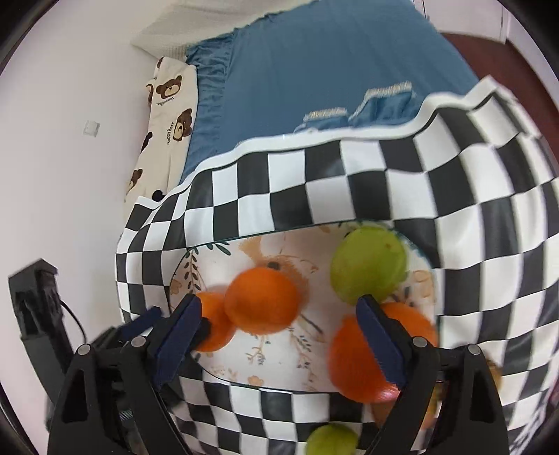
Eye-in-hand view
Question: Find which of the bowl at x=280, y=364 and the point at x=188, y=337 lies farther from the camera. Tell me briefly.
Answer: The bowl at x=280, y=364, by depth.

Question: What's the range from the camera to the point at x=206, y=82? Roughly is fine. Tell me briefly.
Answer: 820 mm or so.

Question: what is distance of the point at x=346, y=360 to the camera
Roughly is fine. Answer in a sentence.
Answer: It's roughly 122 mm from the lens.

